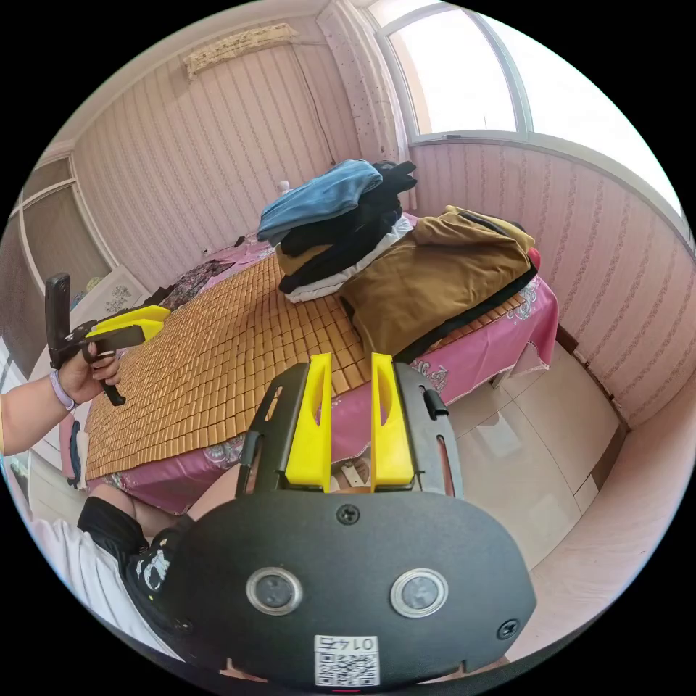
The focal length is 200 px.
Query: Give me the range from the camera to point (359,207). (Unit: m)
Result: Around 0.317 m.
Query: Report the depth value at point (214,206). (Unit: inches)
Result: Estimated at 51.7 in.
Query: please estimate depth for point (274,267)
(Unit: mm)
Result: The depth is 732 mm.
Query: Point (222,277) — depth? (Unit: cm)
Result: Roughly 88.8 cm.
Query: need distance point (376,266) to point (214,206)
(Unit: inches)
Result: About 77.0 in, straight-line.
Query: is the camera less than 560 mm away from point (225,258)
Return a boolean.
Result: False
